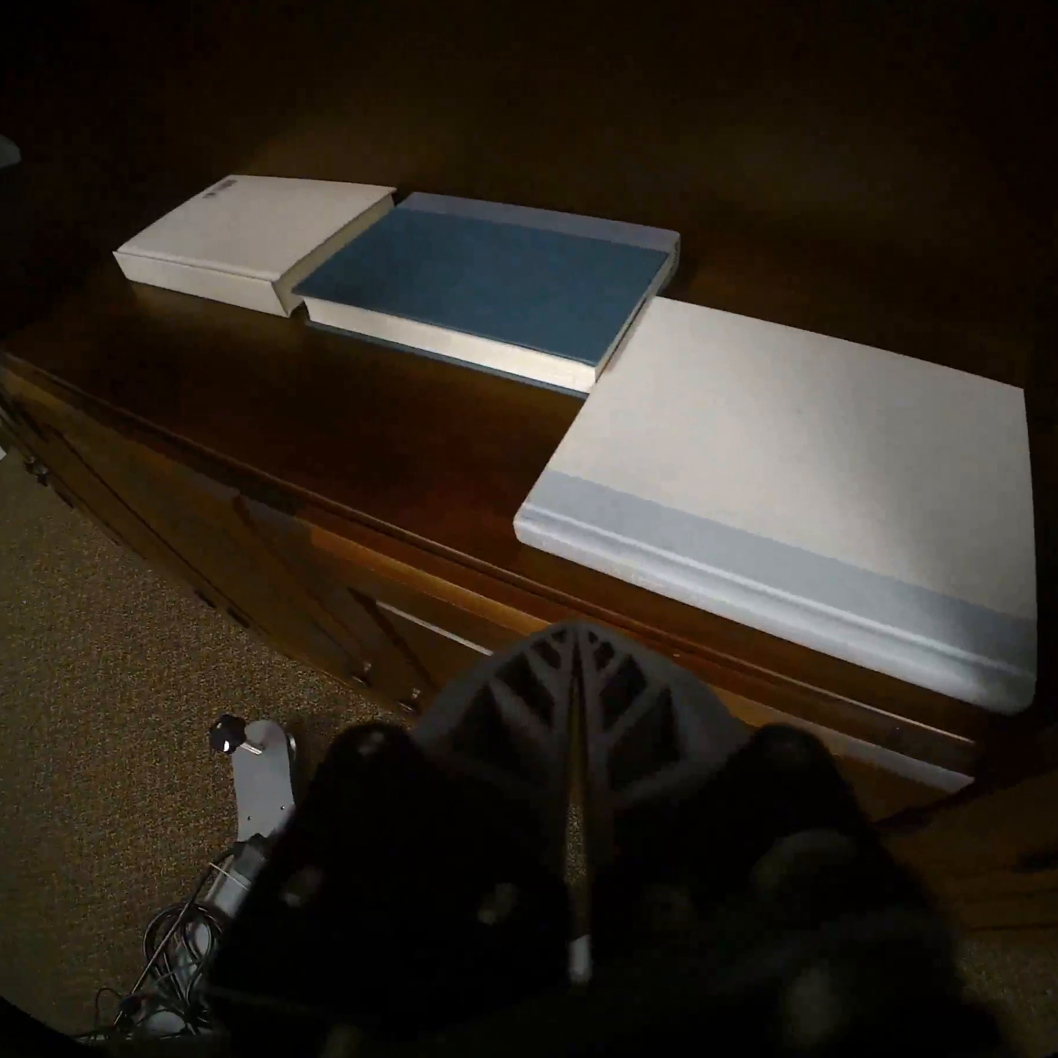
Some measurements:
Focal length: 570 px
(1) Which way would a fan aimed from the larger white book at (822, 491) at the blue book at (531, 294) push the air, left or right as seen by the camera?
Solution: left
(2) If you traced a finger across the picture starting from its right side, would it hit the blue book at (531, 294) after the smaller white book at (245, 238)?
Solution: no
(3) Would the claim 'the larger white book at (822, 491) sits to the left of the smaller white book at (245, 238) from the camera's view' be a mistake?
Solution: yes
